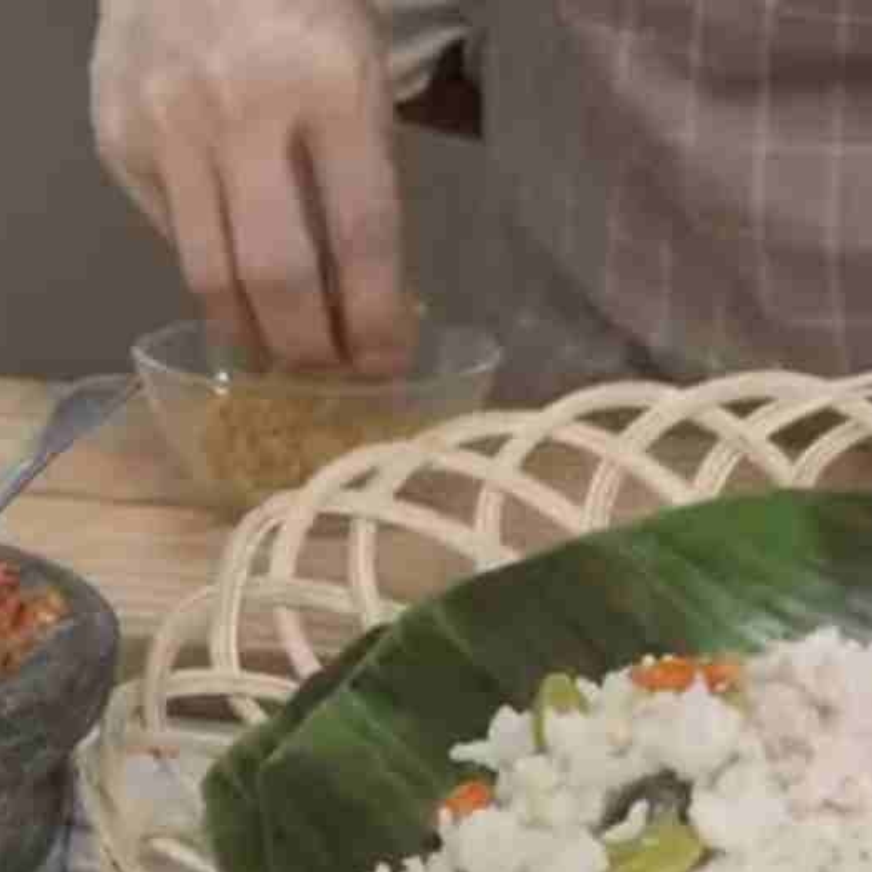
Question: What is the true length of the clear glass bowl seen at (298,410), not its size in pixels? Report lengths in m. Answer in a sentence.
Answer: Along its longest axis, the clear glass bowl seen at (298,410) measures 0.114 m.

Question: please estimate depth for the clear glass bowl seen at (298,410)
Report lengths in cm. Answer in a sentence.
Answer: From the lens, the clear glass bowl seen at (298,410) is about 162.4 cm away.

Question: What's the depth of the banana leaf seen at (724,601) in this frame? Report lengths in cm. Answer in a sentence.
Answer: The z-distance from the camera to the banana leaf seen at (724,601) is 133.1 cm.

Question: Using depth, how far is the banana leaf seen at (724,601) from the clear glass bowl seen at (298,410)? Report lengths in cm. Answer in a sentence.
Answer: The vector from the banana leaf seen at (724,601) to the clear glass bowl seen at (298,410) has a length of 32.5 cm.

